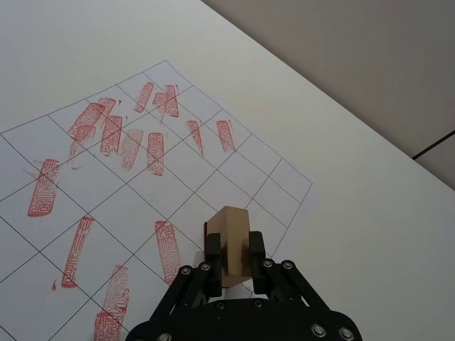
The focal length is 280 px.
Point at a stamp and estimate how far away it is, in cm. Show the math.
Position in the image: (166, 241)
Edge pixels: (159, 253), (178, 250)
Size in pixels = √((178 − 159)² + (253 − 250)²) = 19 px
Real size ≈ 1.3 cm
Distance from the camera = focal length × real size ÷ size in pixels = 280 × 1.3 ÷ 19 = 19.2 cm
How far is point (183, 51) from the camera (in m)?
0.308
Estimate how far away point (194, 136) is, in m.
0.252
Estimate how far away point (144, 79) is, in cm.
26.5
